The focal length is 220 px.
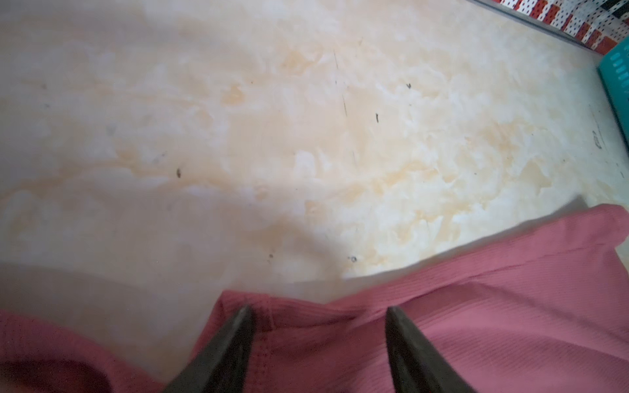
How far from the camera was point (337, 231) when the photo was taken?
12.0 centimetres

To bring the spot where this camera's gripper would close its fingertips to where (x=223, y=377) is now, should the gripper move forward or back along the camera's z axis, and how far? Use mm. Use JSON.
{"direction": "back", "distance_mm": 26}

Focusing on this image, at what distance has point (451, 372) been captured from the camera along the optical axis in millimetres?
61

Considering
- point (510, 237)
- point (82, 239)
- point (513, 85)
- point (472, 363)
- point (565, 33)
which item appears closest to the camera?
point (82, 239)

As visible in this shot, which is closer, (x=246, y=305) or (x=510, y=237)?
(x=246, y=305)

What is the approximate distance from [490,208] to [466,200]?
0.078ft

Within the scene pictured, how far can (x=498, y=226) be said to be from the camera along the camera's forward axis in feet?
0.529

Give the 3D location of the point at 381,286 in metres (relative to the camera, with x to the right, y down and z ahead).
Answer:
(0.035, 0.046, 0.119)

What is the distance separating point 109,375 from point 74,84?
11.3cm

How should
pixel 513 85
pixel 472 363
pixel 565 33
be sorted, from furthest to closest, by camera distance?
1. pixel 565 33
2. pixel 513 85
3. pixel 472 363

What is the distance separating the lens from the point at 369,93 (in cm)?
15.5

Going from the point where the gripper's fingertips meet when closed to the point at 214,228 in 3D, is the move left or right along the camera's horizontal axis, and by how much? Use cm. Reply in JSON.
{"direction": "left", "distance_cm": 4.7}

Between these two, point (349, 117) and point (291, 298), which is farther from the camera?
point (349, 117)

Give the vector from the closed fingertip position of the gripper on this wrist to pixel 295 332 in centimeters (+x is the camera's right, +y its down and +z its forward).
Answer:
(-1.0, 0.9, 0.6)

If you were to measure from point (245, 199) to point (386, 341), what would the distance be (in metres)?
0.089

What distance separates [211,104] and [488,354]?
20.0cm

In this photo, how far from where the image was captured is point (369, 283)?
118 mm

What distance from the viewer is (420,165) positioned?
0.501ft

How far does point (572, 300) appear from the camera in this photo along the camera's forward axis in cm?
15.7

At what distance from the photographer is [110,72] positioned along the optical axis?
0.105 metres

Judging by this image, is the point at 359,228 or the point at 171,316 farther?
the point at 359,228

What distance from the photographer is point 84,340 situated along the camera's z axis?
0.078m

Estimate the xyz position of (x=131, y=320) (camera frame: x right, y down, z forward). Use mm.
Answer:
(-71, 45, 84)

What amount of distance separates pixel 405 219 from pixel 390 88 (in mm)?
92

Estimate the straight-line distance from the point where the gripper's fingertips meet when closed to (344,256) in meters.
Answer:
0.033

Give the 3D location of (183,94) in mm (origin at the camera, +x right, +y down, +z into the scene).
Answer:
(-68, -48, 113)

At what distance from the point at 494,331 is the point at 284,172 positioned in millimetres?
151
